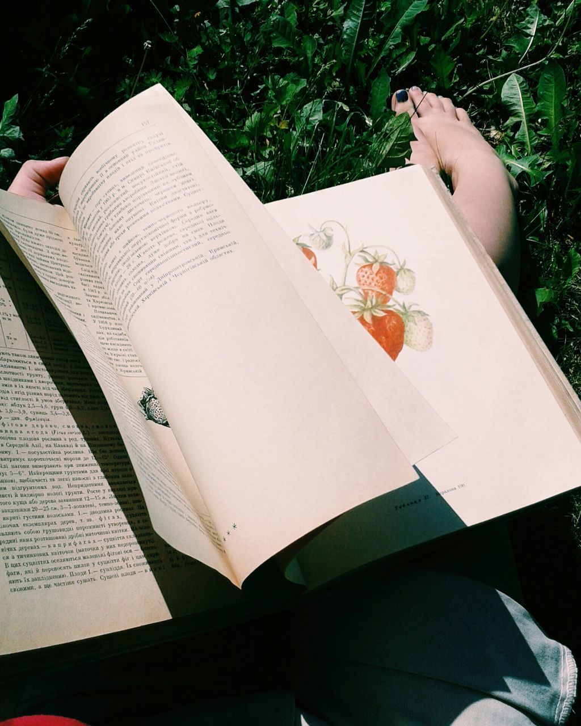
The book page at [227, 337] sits 43.8 cm from the camera.
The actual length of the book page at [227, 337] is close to 25.0 cm.
